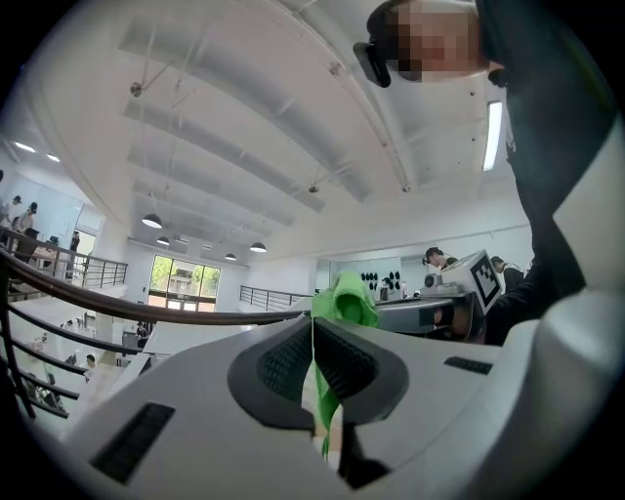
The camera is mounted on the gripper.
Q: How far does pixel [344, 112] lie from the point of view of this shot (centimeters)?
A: around 165.8 cm
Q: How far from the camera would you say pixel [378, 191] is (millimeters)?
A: around 3202 mm
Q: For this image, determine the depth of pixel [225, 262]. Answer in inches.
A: around 203.3 in
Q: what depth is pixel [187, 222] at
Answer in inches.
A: around 158.7 in
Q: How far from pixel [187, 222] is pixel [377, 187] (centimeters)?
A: around 568.3 cm
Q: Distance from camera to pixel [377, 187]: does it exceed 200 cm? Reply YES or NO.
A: YES
